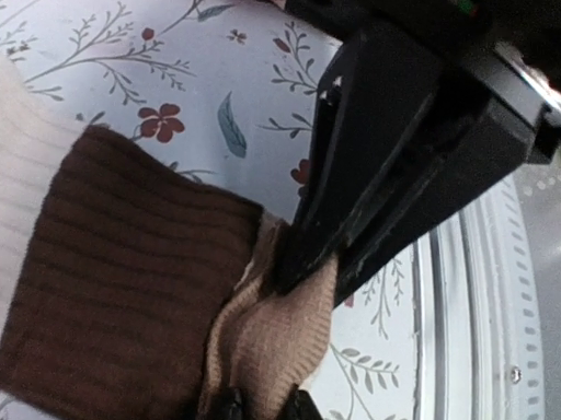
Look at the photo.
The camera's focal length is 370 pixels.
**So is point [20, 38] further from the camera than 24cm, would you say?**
No

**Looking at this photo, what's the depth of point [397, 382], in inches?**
Around 5.2in.

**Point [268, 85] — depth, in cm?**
About 16.3cm.

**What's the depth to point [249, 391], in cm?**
Around 8.8cm.

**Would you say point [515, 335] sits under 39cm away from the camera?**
Yes

